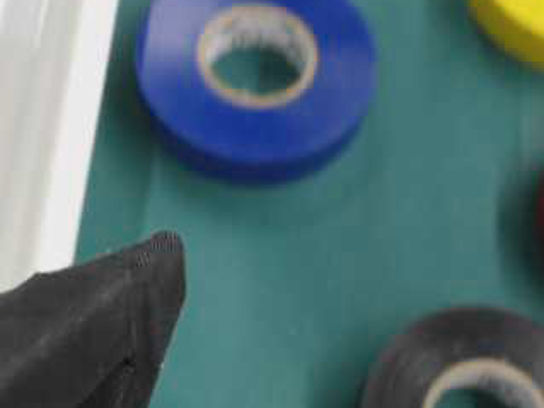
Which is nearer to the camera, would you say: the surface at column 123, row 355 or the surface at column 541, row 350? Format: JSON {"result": "surface at column 123, row 355"}
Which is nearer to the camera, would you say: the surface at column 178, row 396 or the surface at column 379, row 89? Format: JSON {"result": "surface at column 178, row 396"}
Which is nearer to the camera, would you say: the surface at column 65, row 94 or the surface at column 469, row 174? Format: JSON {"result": "surface at column 65, row 94"}
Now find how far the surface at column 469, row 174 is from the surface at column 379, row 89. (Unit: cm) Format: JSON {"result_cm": 4.1}
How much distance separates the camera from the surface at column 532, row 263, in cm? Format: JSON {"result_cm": 33.4}
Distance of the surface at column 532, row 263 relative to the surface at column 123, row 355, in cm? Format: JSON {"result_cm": 22.1}
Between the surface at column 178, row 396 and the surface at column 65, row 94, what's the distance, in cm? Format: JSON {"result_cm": 8.9}
